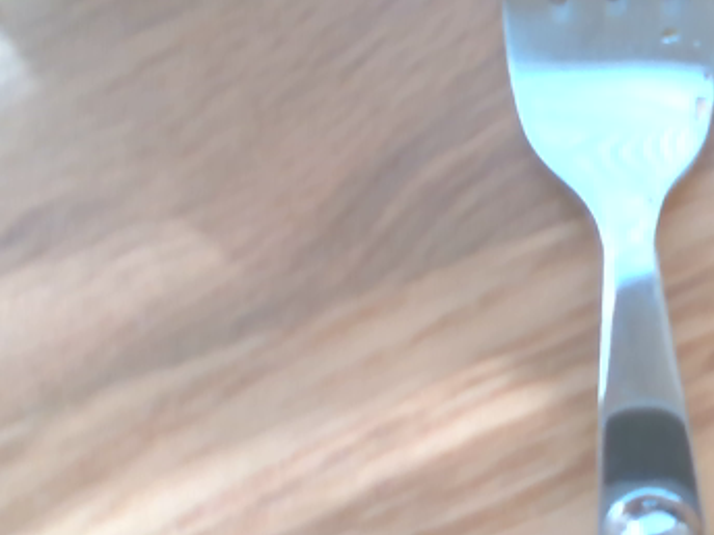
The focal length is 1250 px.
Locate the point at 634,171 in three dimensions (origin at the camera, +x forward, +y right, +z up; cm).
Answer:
(14.8, 3.3, 1.1)

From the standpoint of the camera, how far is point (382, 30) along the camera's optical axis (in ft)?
0.515

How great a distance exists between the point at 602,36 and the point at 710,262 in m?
0.030

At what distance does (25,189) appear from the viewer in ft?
0.518

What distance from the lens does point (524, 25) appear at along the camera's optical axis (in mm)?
154

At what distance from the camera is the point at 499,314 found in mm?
152

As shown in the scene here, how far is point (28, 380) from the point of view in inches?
6.12

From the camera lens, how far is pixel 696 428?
0.487ft

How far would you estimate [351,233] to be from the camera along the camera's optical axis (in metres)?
0.154

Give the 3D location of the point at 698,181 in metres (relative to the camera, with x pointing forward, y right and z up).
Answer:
(0.152, 0.042, 0.011)

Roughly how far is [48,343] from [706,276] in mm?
80

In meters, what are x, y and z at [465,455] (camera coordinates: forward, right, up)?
(0.150, 0.013, -0.023)

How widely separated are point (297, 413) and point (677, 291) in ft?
0.158

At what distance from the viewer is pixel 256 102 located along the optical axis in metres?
0.157

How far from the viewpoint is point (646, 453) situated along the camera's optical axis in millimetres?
138

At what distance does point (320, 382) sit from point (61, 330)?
0.106 feet
